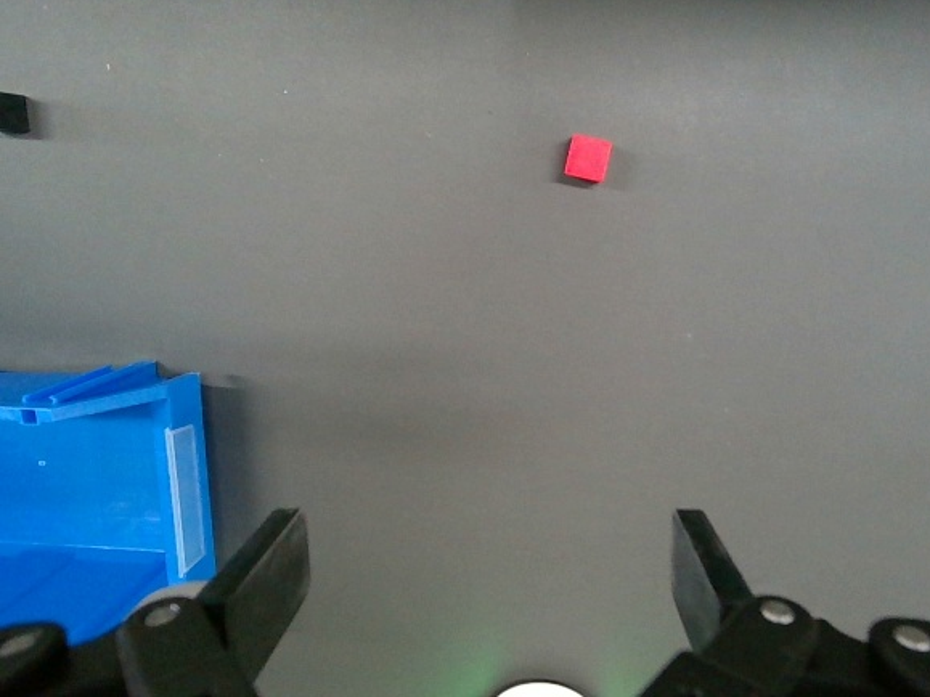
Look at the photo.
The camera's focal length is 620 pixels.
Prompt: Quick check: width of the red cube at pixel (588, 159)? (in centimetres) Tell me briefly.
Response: To grasp the red cube at pixel (588, 159), the gripper must open about 3.8 centimetres.

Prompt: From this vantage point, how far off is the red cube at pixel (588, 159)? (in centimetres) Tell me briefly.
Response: The distance from the camera to the red cube at pixel (588, 159) is 54.8 centimetres.

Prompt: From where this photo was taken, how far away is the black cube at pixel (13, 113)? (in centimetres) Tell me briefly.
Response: Measured from the camera, the black cube at pixel (13, 113) is 60.2 centimetres away.

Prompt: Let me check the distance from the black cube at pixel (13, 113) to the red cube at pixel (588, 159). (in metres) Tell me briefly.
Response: The black cube at pixel (13, 113) and the red cube at pixel (588, 159) are 0.560 metres apart.

